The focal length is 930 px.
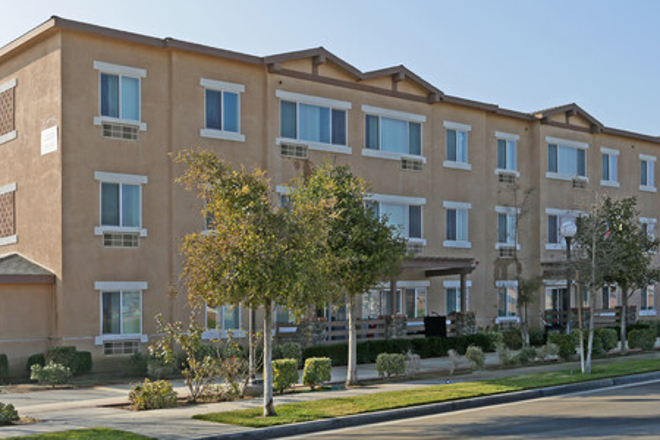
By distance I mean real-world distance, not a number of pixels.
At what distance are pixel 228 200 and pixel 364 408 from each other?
182 inches

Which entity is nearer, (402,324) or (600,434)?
(600,434)

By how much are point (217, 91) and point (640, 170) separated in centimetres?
2553

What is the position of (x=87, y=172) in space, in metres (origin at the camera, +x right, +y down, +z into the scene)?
(-7.07, -1.39, 27.01)

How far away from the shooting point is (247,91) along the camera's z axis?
30400mm

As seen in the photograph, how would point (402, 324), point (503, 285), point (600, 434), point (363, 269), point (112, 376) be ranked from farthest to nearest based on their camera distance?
point (503, 285)
point (402, 324)
point (112, 376)
point (363, 269)
point (600, 434)

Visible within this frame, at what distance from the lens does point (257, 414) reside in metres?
16.8

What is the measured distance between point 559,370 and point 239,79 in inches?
534

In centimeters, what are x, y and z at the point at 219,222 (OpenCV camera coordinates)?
(-203, 4, 1705)

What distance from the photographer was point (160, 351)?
24.0 m

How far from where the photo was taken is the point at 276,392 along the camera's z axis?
68.8 feet

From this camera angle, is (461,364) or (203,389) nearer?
(203,389)

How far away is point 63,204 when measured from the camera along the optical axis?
26.5 metres

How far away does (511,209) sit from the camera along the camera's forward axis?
39722 mm

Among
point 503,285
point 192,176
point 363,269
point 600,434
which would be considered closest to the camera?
point 600,434

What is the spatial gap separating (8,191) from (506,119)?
68.9 feet

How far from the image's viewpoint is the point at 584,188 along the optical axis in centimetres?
4326

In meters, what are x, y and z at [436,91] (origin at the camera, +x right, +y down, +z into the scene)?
(4.14, -4.99, 35.81)

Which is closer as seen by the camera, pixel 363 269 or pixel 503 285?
pixel 363 269

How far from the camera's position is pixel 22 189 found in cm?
2892

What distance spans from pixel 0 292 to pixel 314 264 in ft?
40.7

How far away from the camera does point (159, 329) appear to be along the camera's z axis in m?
28.0

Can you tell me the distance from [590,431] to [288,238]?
6114mm
